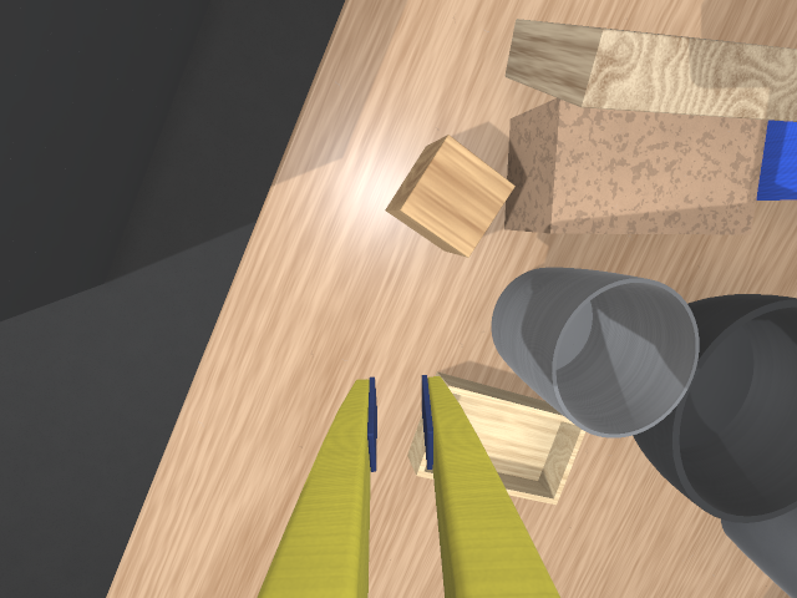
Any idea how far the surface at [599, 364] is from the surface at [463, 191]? Roughly 15 centimeters.
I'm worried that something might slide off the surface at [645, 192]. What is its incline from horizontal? Roughly 0°.
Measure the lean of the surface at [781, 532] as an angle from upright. Roughly 6°.
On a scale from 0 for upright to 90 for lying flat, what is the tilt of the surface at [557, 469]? Roughly 1°.
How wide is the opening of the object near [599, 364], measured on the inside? Roughly 8 centimeters.
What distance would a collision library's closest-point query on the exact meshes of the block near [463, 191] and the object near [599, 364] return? Roughly 5 centimeters.
